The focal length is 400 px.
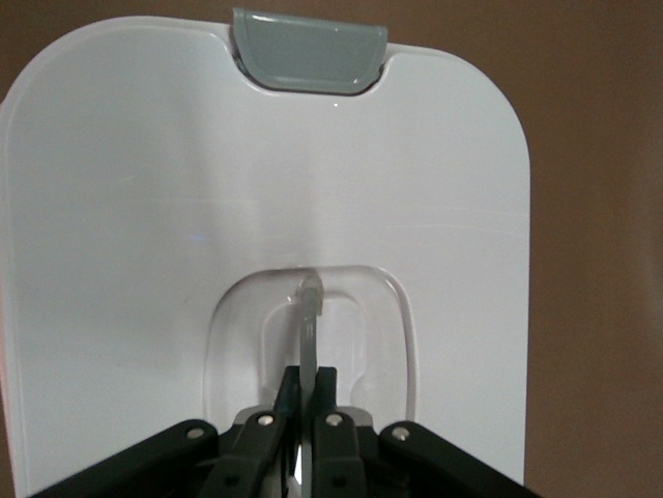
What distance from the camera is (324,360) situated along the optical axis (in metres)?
0.209

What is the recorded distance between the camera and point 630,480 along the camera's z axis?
17.68 inches

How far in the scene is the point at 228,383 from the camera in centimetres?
19.9

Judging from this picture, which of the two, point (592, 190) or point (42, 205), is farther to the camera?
point (592, 190)

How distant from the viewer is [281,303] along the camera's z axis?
0.668ft

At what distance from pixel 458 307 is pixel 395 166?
8.3cm

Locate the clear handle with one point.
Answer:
[309,312]

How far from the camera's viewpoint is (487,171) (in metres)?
0.213

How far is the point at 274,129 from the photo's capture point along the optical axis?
19.1cm

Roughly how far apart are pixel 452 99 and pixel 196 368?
0.185 meters

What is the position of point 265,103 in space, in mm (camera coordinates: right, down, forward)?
(-32, -70, 188)

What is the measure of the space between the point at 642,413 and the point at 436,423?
38.5 centimetres

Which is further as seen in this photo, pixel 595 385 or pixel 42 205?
pixel 595 385

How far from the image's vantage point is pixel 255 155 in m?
0.193

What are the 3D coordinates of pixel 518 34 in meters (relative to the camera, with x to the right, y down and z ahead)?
(0.179, -0.213, 0.387)

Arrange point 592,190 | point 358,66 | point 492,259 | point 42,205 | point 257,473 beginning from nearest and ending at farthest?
point 257,473, point 42,205, point 358,66, point 492,259, point 592,190

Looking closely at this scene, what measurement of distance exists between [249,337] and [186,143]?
9.8 cm

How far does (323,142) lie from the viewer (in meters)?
0.197
